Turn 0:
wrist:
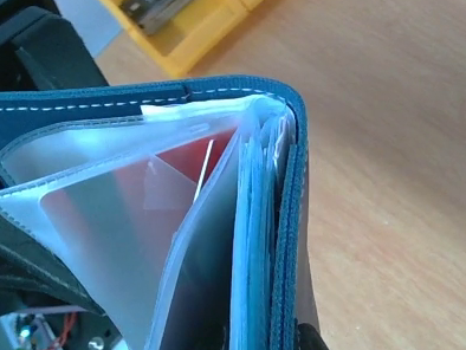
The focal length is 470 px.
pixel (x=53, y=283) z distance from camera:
14 cm.
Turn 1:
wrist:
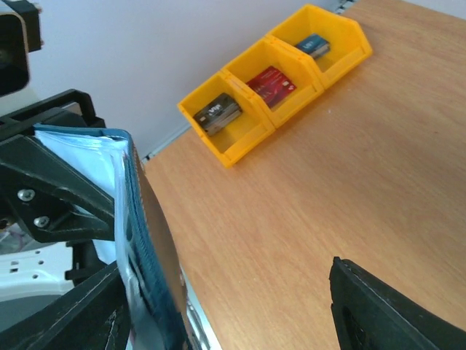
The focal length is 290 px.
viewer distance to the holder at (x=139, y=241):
8 cm.
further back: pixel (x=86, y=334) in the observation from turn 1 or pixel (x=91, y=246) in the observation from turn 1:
Pixel (x=91, y=246) in the observation from turn 1.
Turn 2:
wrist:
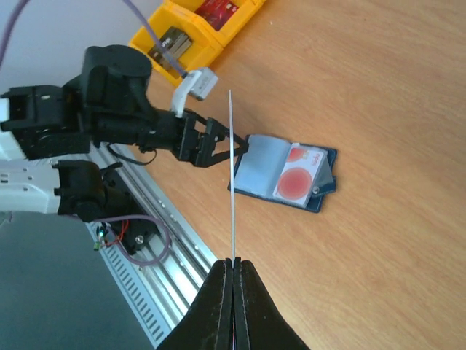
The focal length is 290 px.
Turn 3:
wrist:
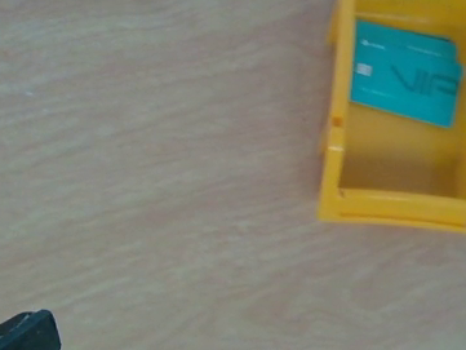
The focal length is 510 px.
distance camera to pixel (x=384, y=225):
37 cm.
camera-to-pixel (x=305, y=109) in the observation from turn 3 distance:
39 cm.
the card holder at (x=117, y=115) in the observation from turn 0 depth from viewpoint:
11 cm.
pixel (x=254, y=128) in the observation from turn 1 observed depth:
54 cm.
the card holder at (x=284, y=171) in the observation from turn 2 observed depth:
45 cm.
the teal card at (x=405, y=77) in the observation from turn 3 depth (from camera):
38 cm.
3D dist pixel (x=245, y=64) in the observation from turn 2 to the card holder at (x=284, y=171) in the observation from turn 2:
25 cm.
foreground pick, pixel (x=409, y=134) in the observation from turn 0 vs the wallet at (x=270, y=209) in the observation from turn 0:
The wallet at (x=270, y=209) in the observation from turn 0.
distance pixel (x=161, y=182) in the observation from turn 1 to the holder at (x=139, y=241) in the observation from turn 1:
55 cm.
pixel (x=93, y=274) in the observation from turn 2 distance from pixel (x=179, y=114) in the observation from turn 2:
37 cm.
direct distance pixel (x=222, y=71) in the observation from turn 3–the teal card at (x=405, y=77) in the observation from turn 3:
14 cm.
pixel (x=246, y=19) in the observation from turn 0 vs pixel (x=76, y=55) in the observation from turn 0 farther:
Pixel (x=246, y=19) in the observation from turn 0.
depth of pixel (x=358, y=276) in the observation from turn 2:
37 cm.
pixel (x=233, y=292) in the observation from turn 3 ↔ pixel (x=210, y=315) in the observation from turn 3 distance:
2 cm.
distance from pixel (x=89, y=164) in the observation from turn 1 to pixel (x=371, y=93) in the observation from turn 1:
54 cm.
